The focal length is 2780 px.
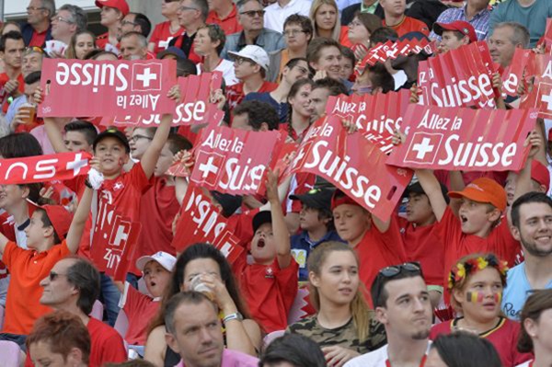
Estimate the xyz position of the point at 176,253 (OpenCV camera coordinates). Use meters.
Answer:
(-0.70, 0.49, 19.47)

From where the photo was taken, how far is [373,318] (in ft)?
48.6

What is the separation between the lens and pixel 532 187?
17219mm

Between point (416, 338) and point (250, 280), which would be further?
point (250, 280)

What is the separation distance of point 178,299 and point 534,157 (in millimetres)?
5175

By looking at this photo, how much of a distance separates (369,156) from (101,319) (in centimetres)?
246

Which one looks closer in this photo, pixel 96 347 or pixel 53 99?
pixel 96 347

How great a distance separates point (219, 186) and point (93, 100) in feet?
5.77

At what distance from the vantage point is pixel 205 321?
1348cm

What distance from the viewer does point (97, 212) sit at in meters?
18.9

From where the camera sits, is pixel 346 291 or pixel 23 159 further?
pixel 23 159

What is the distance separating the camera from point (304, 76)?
2373 cm

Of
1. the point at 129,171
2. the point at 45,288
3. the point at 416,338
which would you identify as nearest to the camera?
the point at 416,338

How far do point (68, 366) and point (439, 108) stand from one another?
384 cm

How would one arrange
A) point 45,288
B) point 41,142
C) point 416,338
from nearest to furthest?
point 416,338 → point 45,288 → point 41,142

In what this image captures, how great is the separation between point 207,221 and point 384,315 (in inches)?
179

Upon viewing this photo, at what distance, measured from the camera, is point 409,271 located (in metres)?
14.0

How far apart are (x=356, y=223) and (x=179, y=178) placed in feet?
8.66

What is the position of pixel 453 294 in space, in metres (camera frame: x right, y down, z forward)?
(0.95, 0.60, 14.96)

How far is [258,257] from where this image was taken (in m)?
18.2

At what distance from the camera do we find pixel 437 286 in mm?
17266

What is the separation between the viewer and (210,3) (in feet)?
102

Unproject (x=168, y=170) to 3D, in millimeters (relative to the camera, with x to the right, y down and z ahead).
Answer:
(-743, -89, 19312)
